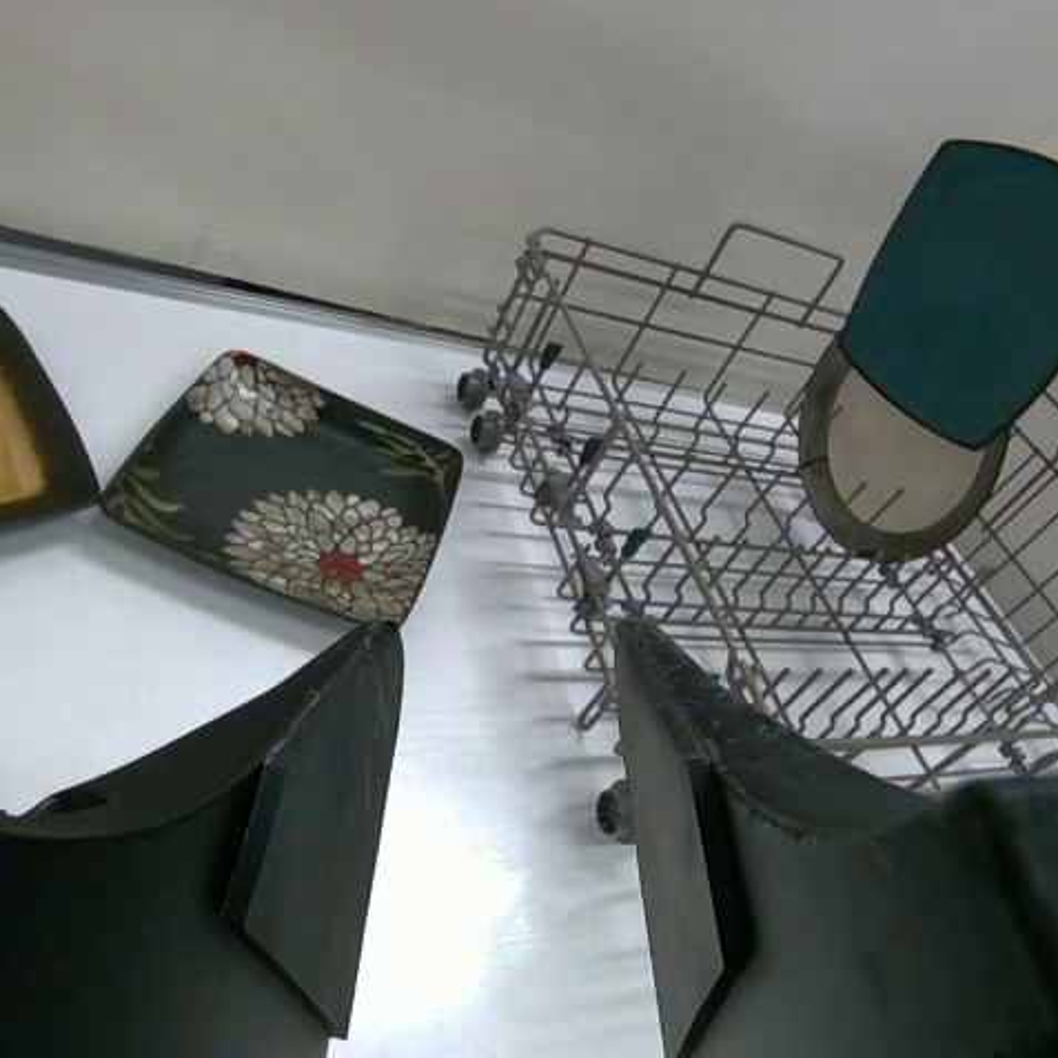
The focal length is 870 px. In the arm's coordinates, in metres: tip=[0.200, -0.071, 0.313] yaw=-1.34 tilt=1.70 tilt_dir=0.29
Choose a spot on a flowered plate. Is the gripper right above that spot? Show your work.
Flowered plate: pixel (289, 486)
Going straight down, the gripper lands: below the picture
Error right in the picture: about -0.046 m
Error up in the picture: about 0.339 m
Picture right, in the arm's axes = (cos(yaw), sin(yaw)) = (cos(-1.34), sin(-1.34)) = (0.229, -0.973)
Picture up, in the arm's axes = (-sin(yaw), cos(yaw)) = (0.973, 0.229)
Move = error right * picture right + error up * picture up = -0.046 * (0.229, -0.973) + 0.339 * (0.973, 0.229) = (0.319, 0.122) m
Goal = tip + move = (0.200, -0.071) + (0.319, 0.122) = (0.519, 0.051) m
Length of the move = sqrt(0.319^2 + 0.122^2) = 0.342 m
Lined up (within 0.02 m)? 0.342 >= 0.02, so no
